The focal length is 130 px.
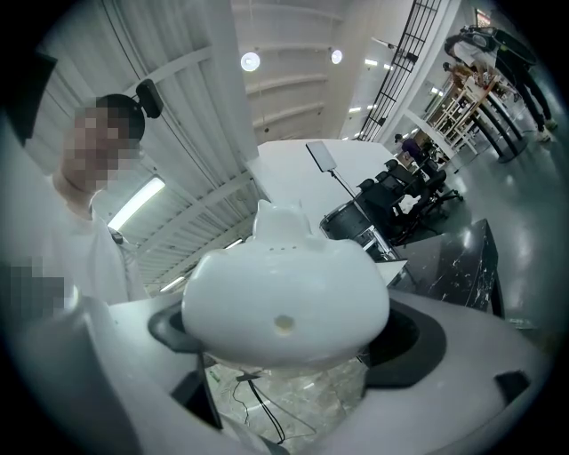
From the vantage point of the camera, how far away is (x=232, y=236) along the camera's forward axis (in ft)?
14.230

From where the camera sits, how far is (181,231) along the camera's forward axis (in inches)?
109.58

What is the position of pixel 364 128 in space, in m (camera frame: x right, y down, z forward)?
(3.783, -4.607, 5.106)

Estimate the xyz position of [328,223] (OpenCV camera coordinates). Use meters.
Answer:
(0.641, -0.007, 1.942)

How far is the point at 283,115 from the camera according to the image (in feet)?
16.459

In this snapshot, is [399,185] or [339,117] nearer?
[399,185]

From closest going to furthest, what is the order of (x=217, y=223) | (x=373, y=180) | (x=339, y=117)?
(x=373, y=180), (x=217, y=223), (x=339, y=117)

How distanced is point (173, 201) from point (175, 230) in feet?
2.432

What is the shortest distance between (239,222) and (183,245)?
1.849 meters

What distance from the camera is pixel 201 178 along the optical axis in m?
2.051

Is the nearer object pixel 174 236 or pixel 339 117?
pixel 174 236

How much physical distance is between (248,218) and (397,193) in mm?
4076

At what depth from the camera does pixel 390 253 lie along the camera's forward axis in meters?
0.630

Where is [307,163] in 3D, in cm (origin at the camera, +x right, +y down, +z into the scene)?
(43.8, -121.2, 255.5)

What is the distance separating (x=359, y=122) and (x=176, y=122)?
7.306 meters

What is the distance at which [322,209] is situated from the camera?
2.059 metres

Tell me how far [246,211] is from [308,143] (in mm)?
2904

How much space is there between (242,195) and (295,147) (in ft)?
5.626

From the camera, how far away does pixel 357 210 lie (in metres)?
1.858

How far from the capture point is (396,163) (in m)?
1.845

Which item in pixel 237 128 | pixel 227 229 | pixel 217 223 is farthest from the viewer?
pixel 227 229

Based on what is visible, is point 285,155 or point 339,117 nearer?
point 285,155

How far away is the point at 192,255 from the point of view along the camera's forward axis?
3959 millimetres
